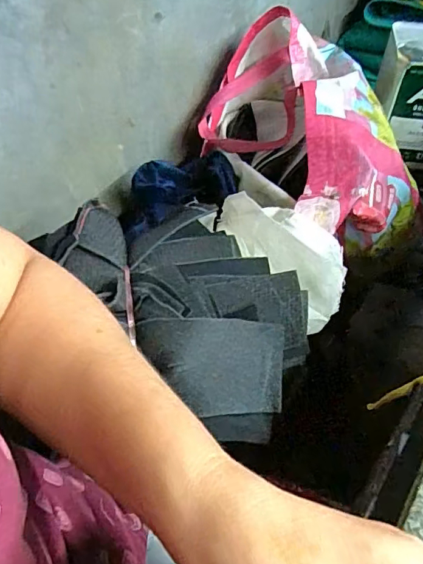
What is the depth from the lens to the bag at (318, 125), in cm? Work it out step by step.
Opposite edges: (229, 64), (418, 206)
Actual span across the line of sight ≈ 31.3 cm
Span in the image = √((418 - 229)² + (206 - 64)²) = 236 px
Focal length ≈ 480 px
Distance from the camera = focal length × actual span / span in the image = 480 × 31.3 / 236 = 63.7 cm
